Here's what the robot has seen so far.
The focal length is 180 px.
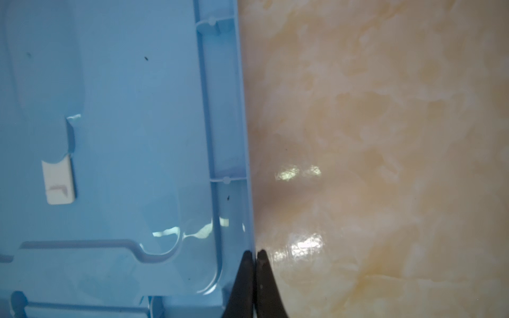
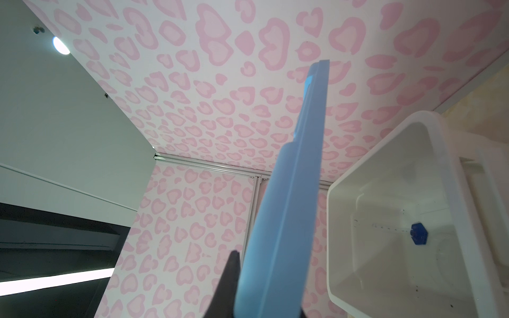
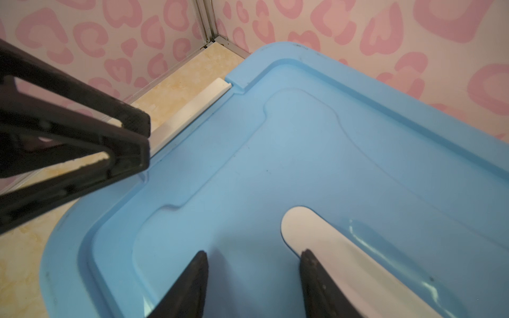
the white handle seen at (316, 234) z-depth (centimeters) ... 9.8
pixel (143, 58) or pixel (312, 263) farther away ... pixel (143, 58)
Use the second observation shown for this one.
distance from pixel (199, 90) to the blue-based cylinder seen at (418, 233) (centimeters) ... 62.7
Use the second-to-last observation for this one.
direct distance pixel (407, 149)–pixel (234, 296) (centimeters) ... 32.2
